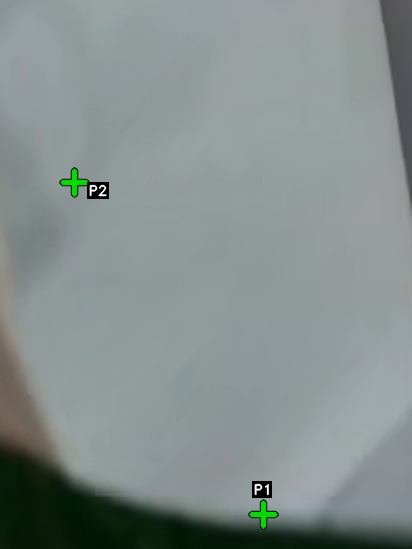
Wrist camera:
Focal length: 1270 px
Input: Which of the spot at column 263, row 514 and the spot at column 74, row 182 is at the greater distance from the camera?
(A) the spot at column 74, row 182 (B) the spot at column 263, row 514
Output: B
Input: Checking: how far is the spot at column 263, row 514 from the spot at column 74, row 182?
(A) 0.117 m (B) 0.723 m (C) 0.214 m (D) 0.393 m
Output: C
